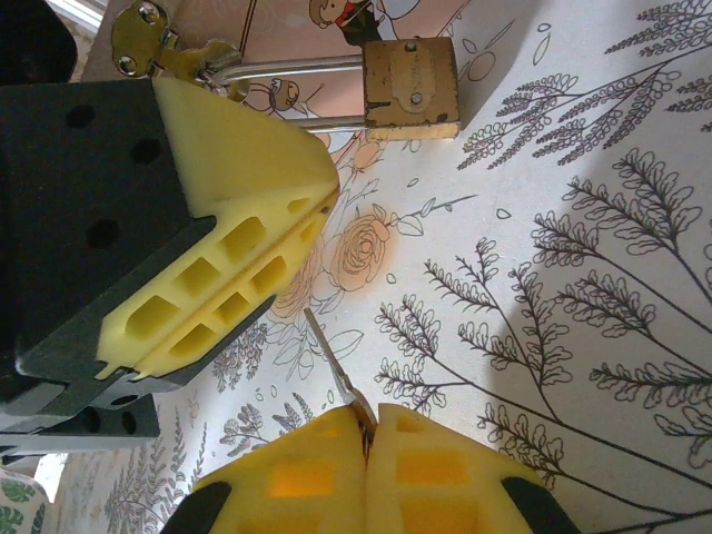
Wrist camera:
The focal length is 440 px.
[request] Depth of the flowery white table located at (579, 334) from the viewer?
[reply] 0.081 m
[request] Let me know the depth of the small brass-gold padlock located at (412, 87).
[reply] 0.117 m
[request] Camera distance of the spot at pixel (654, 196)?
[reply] 0.078 m
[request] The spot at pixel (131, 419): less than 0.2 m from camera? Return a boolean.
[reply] true
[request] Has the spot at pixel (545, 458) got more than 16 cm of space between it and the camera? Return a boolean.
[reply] false
